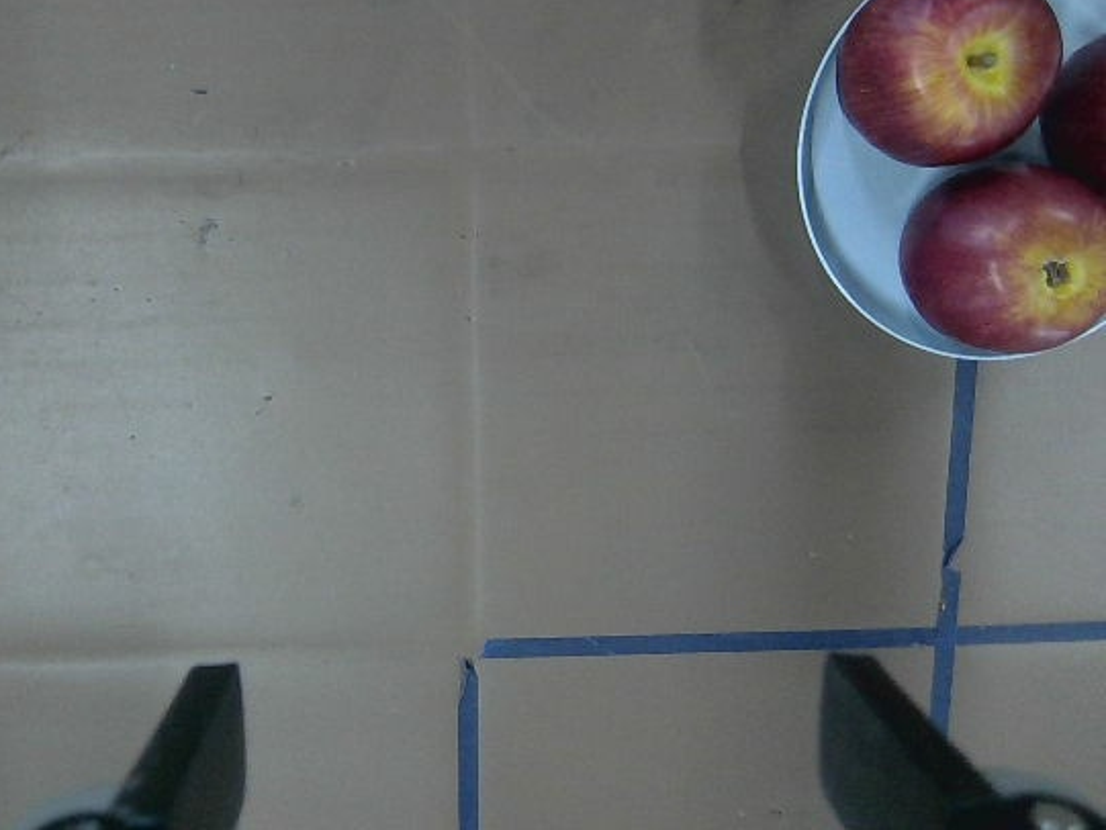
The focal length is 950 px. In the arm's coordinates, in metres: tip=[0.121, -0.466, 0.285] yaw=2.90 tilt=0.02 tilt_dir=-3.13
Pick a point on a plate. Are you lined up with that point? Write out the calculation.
Plate: pixel (843, 207)
Going straight down, the gripper lands at: (476, 405)
Error right in the image ≈ 0.165 m
Error up in the image ≈ 0.087 m
Image right, in the arm's axes = (cos(yaw), sin(yaw)) = (cos(2.90), sin(2.90)) = (-0.971, 0.239)
Image up, in the arm's axes = (-sin(yaw), cos(yaw)) = (-0.239, -0.971)
Move = error right × image right + error up × image up = 0.165 × (-0.971, 0.239) + 0.087 × (-0.239, -0.971) = (-0.181, -0.045) m
New position = tip + move = (0.121, -0.466) + (-0.181, -0.045) = (-0.060, -0.511) m
Distance to move = √((-0.181)² + (-0.045)²) = 0.187 m
Lined up (within 0.02 m)? 0.187 ≥ 0.02, so no
